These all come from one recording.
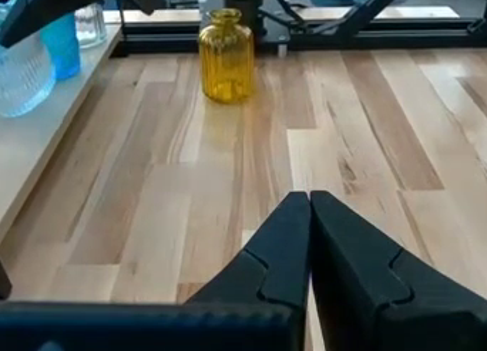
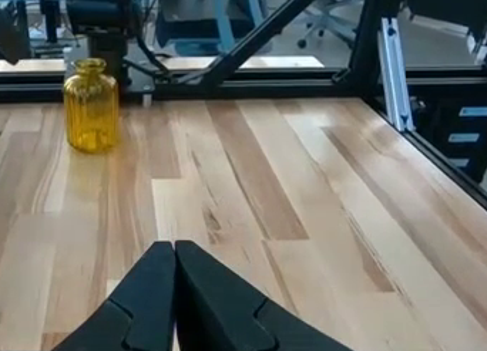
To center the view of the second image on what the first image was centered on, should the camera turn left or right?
Left.

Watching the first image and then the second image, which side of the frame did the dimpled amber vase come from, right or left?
Right.

